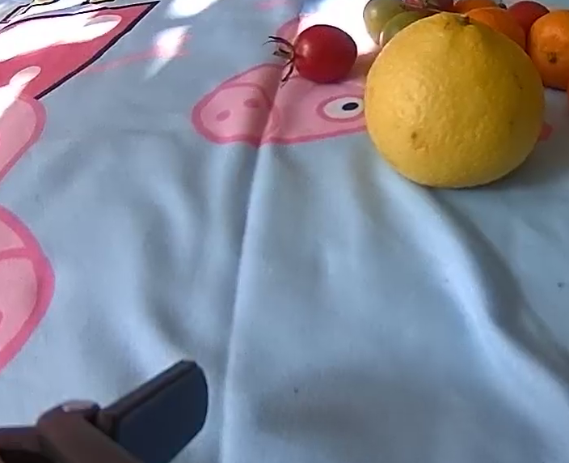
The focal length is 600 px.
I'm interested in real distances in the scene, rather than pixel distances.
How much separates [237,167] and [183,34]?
0.153 meters

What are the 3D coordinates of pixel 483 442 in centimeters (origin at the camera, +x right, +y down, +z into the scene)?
(5.1, 5.6, 14.5)

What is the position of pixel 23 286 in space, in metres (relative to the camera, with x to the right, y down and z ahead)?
(-0.100, 0.020, 0.212)

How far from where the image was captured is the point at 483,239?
194 mm

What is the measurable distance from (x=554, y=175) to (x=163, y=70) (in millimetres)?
210

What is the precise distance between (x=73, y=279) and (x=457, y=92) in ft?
0.487

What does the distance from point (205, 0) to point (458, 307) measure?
30.8cm

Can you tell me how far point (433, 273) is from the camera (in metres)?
0.187

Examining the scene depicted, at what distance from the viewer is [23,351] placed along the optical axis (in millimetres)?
191

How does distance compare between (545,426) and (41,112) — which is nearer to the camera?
(545,426)

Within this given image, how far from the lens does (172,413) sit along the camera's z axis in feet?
0.419

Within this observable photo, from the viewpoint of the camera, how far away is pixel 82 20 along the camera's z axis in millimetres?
410

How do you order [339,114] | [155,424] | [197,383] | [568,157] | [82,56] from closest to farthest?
[155,424] < [197,383] < [568,157] < [339,114] < [82,56]

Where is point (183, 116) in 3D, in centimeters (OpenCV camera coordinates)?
(-4.8, -5.2, 27.5)

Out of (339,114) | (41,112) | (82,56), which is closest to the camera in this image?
(339,114)

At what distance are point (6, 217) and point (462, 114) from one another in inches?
7.52

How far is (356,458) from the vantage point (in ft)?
0.490

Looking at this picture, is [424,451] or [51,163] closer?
[424,451]

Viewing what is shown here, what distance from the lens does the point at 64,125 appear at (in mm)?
290

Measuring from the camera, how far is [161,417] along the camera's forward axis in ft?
0.402

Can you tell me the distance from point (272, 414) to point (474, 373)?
5.8 centimetres

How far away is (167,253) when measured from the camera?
21.2 cm

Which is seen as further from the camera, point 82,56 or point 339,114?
point 82,56
